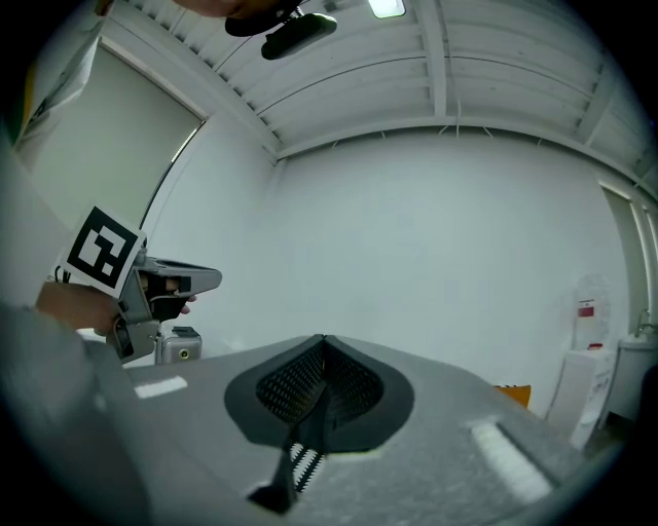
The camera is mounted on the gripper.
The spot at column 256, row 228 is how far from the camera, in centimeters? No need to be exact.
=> Estimated at 163 cm.
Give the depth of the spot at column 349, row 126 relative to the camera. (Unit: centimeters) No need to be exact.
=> I'd say 127 cm.
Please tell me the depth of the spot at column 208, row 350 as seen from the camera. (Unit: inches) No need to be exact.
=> Looks like 44 in.
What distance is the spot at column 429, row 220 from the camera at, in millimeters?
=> 942 mm or so.
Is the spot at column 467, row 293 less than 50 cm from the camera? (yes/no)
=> no
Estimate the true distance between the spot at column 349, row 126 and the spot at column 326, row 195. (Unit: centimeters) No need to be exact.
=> I get 79 cm.
